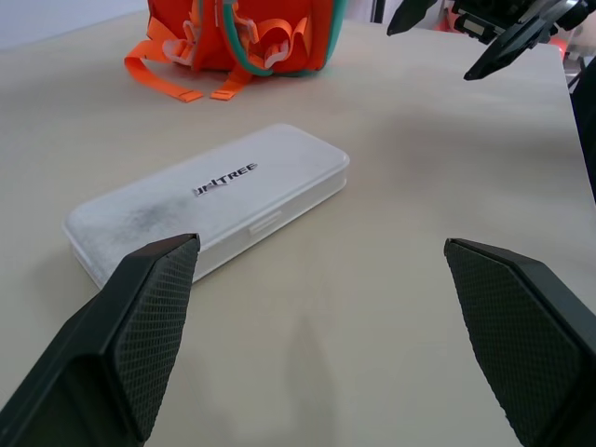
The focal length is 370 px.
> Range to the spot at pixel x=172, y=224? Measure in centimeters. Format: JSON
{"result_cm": 20.3}
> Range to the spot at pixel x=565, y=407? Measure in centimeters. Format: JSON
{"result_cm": 5.9}
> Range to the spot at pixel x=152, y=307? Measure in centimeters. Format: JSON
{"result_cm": 7.0}
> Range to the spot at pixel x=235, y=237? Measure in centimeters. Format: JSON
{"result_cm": 20.8}
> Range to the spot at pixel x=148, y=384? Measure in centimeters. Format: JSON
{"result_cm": 6.9}
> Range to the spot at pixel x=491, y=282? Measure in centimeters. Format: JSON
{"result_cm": 8.1}
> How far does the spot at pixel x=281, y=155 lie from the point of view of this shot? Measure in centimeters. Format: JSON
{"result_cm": 26.0}
